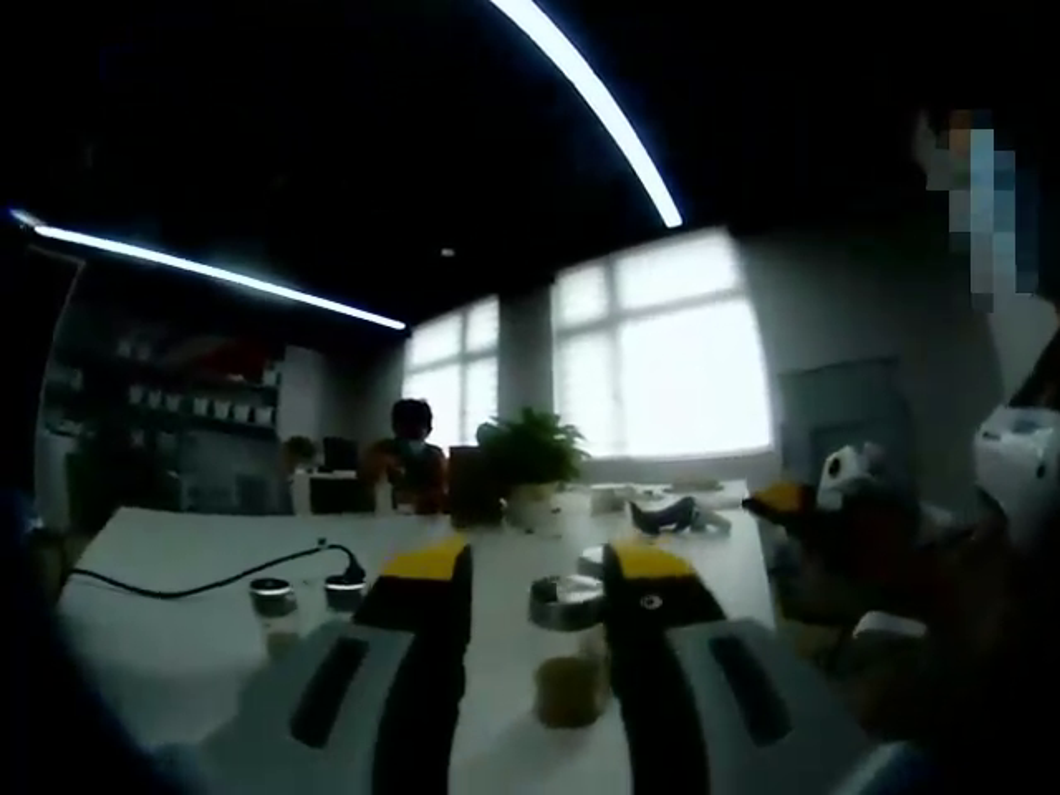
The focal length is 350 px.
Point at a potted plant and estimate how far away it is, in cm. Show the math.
Position in the image: (532, 451)
Opposite edges: (498, 480), (581, 447)
Size in pixels = √((581 - 498)² + (480 - 447)²) = 89 px
Physical size ≈ 29.7 cm
Distance from the camera = focal length · physical size / size in pixels = 350 · 29.7 / 89 = 116.8 cm
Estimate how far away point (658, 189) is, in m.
1.936
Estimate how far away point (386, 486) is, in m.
1.100
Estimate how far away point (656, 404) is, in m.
2.605
